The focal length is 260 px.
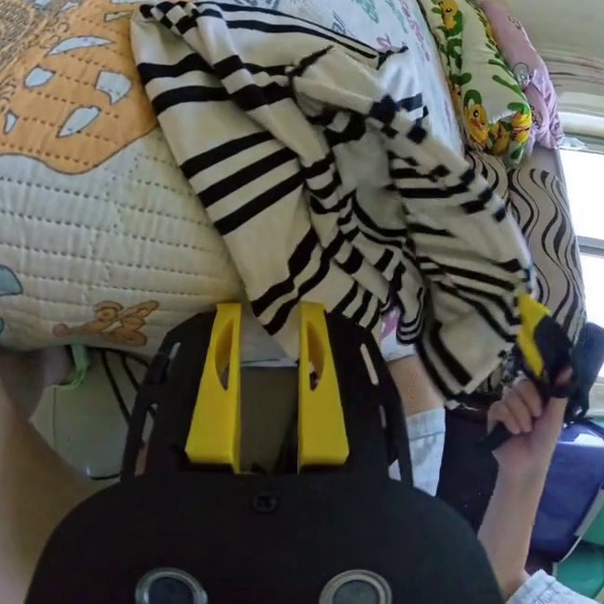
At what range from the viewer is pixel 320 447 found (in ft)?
0.208

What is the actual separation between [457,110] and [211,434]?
1.455m

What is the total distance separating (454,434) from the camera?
2.232 feet

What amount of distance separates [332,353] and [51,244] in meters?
0.126

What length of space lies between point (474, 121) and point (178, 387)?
4.722 ft

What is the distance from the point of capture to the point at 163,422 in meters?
0.063

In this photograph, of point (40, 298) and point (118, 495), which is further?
point (40, 298)

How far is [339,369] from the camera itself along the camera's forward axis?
3.45 inches

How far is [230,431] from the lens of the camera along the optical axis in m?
0.065

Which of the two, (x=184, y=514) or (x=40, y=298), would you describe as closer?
(x=184, y=514)

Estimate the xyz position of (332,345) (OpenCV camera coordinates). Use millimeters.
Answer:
(12, 16, 97)

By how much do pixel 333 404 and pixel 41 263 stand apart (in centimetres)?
13.3

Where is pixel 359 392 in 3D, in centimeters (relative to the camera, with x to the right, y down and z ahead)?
(1.9, 2.9, 8.1)

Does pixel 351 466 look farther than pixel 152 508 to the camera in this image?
Yes

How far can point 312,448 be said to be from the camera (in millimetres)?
63

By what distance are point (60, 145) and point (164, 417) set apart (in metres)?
0.118

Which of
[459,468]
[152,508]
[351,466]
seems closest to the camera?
[152,508]

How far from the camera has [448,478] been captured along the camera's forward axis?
0.628 meters

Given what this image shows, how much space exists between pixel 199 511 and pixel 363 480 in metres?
0.037

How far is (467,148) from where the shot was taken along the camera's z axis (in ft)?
3.370

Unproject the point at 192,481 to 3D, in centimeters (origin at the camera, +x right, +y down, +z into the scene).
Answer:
(-2.4, 4.1, 4.7)

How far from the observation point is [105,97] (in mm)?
71

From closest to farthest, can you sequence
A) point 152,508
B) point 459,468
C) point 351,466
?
point 152,508
point 351,466
point 459,468
